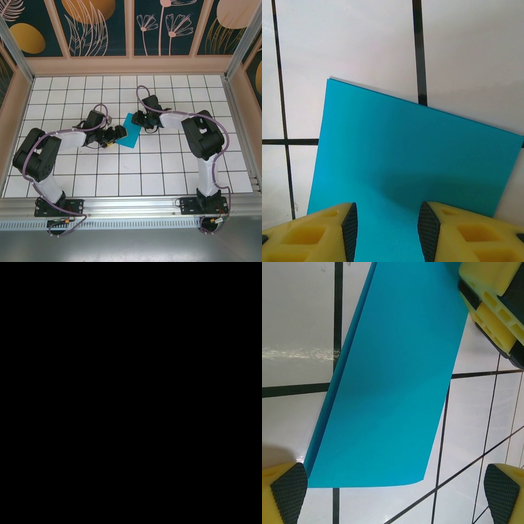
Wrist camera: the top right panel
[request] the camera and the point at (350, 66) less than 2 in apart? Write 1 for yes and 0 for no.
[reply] 0
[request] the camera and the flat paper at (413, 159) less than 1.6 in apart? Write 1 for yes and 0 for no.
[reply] 0
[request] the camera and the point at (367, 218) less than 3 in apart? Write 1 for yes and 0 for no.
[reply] 0
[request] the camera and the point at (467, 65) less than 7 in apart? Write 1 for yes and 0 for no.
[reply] 1
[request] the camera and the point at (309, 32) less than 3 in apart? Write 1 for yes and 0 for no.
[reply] 0
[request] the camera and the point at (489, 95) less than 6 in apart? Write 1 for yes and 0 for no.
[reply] 1
